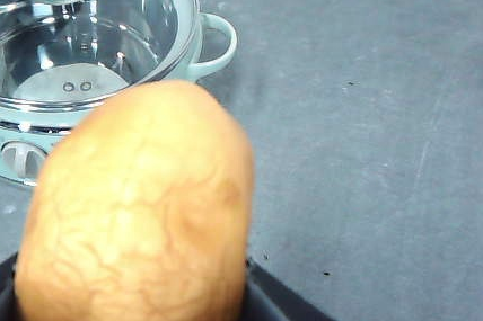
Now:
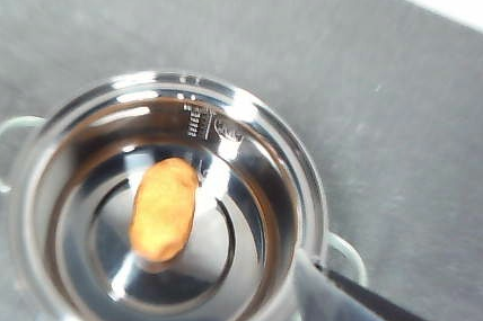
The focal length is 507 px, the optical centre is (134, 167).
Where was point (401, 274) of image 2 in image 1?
[275, 90]
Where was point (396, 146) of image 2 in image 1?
[249, 12]
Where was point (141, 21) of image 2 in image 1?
out of view
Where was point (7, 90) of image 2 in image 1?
out of view
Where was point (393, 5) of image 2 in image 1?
out of view
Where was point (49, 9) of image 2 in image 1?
out of view
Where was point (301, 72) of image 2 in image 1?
out of view
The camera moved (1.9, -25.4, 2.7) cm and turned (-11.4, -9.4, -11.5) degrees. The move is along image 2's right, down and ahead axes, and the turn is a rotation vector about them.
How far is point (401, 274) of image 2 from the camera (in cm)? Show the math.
Match in image 1: (275, 90)
Lens distortion: small
With the camera's turn undone = (275, 90) rotated by (11.4, 9.4, 11.5) degrees = (404, 17)
Parallax in y = 17 - 274 = -257 px
Pixels from centre = 17 - 167 = -150 px
Depth = (focal length · move down - pixels from centre · move ahead) / parallax = (507 · (-25.4) - (-150) · 2.7) / (-257) = (-12877.8 - (-405)) / (-257) = -12472.8 / (-257) = 48.5 cm
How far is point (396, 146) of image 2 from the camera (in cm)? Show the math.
Match in image 1: (249, 12)
Lens distortion: small
With the camera's turn undone = (249, 12) rotated by (11.4, 9.4, 11.5) degrees = (399, -80)
Parallax in y = -80 - 146 = -226 px
Pixels from centre = -80 - 167 = -247 px
Depth = (focal length · move down - pixels from centre · move ahead) / parallax = (507 · (-25.4) - (-247) · 2.7) / (-226) = (-12877.8 - (-666.9)) / (-226) = -12210.9 / (-226) = 54.0 cm
